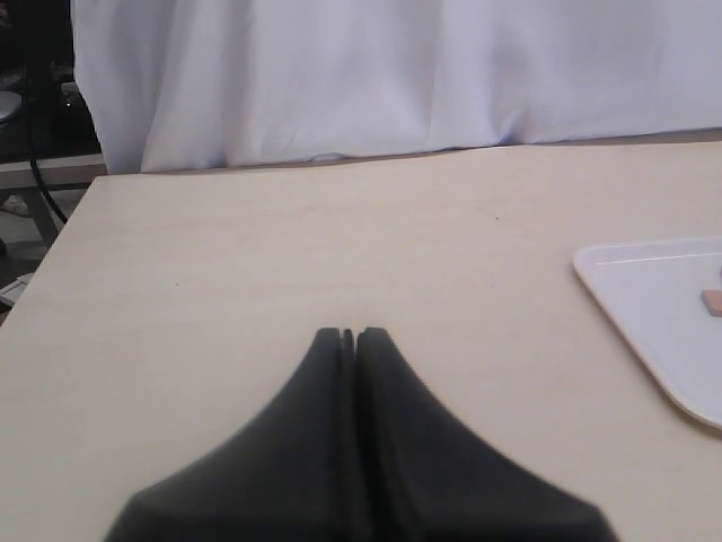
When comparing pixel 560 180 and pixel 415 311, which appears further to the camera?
pixel 560 180

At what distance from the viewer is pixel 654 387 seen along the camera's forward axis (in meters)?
0.35

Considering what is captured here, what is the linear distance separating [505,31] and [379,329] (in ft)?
1.31

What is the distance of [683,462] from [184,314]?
0.35 metres

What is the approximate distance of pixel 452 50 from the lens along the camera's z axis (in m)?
0.62

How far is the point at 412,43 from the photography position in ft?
2.01

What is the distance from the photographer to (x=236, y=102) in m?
0.62

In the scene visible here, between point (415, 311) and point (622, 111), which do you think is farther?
point (622, 111)

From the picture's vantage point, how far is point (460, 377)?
0.37m

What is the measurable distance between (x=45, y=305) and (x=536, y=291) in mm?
394

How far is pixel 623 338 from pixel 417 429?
0.37m

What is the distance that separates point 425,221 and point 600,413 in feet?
0.83

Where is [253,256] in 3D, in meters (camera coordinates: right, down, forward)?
(-0.096, 0.010, 0.504)

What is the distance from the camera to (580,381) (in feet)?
1.19

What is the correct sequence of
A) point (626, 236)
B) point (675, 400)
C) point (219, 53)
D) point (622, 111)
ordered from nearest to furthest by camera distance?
point (675, 400) → point (626, 236) → point (219, 53) → point (622, 111)

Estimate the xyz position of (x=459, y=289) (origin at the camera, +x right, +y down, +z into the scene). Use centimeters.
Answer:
(8.1, 3.5, 44.8)

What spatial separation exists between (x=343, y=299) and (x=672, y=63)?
0.51 m

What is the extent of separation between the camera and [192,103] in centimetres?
62.1

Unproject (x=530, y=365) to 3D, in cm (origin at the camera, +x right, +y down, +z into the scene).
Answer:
(11.6, 8.0, 37.6)

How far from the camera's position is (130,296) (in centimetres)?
45.8

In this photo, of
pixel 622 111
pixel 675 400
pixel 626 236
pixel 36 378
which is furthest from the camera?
pixel 622 111

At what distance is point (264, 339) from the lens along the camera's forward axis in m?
0.41

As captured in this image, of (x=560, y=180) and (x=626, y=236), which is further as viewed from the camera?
(x=560, y=180)
